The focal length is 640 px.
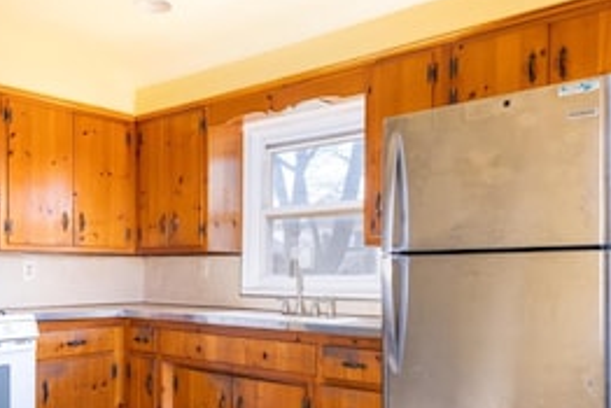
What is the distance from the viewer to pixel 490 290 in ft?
7.35

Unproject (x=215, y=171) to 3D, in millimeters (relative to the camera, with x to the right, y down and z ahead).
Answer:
(-594, -200, 4121)

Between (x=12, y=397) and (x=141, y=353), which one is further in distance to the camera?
(x=141, y=353)

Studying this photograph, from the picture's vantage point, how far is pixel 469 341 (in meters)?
2.27

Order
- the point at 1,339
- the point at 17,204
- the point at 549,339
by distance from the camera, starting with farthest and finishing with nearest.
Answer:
the point at 17,204 → the point at 1,339 → the point at 549,339

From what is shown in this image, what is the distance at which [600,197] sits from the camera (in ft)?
6.80

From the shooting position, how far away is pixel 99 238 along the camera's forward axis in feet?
13.6

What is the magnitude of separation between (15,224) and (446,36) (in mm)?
2578

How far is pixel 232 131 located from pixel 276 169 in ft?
1.24

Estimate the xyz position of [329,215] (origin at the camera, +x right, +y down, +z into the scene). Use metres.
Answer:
(0.13, 0.08, 3.93)

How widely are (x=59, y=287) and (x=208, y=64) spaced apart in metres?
1.78

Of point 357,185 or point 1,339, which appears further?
point 357,185

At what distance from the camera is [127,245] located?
432 centimetres

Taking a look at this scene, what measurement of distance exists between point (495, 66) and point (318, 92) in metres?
1.01

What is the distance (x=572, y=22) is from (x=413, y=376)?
61.0 inches

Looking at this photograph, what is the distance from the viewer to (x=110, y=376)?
3802 millimetres

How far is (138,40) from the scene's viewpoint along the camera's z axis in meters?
3.86

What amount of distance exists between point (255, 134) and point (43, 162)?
136 centimetres

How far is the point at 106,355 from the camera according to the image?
12.4 ft

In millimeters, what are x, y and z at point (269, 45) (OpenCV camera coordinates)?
(-230, -925, 3845)

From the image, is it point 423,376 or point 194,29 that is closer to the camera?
point 423,376

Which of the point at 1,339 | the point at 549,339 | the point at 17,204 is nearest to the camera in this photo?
the point at 549,339

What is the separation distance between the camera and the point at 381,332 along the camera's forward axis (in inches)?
107
